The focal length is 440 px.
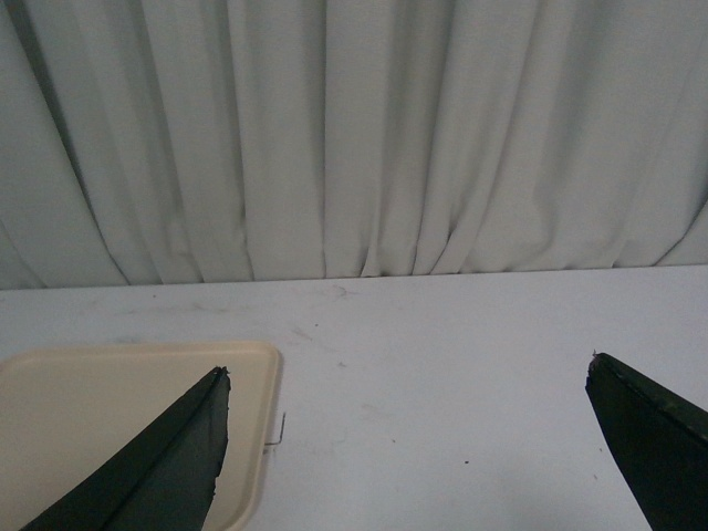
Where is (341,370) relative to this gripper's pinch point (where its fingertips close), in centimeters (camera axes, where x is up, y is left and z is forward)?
(-8.5, 2.2, 37.7)

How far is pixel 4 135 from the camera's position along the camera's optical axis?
0.47 meters

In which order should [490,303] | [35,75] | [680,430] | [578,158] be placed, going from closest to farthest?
[680,430]
[35,75]
[578,158]
[490,303]

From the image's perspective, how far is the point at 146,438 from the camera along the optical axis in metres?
0.07

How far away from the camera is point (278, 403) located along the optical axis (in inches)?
17.21

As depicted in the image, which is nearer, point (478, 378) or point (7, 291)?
point (478, 378)

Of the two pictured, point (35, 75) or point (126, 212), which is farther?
point (126, 212)

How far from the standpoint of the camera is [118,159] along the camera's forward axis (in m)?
0.49

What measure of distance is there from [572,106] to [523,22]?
125mm

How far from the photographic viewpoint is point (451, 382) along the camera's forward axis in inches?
18.06

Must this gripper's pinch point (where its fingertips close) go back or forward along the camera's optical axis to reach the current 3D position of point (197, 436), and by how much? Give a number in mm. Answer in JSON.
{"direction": "back", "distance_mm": 19}

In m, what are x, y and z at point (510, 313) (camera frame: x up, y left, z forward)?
(-0.055, -0.199, 0.560)

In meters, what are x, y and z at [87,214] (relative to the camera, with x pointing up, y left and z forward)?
(0.071, 0.334, 0.549)

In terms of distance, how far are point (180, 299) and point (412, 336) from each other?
1.039ft

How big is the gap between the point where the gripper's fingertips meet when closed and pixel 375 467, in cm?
30.9

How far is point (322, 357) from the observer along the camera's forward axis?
49.4 cm

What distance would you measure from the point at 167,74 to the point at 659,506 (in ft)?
1.61

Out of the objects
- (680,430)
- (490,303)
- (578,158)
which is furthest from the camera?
(490,303)

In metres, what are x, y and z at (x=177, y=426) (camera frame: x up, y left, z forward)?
(-0.028, 0.031, 0.077)

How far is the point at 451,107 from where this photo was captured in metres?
0.47

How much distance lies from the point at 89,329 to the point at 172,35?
0.36m

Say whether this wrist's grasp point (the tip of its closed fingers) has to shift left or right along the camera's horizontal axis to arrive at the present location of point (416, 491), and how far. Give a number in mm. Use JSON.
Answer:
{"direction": "right", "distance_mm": 42}

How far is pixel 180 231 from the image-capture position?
566 millimetres

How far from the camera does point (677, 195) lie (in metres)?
0.57

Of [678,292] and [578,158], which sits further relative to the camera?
[678,292]

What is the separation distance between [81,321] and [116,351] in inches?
4.03

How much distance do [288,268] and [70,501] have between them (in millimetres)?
555
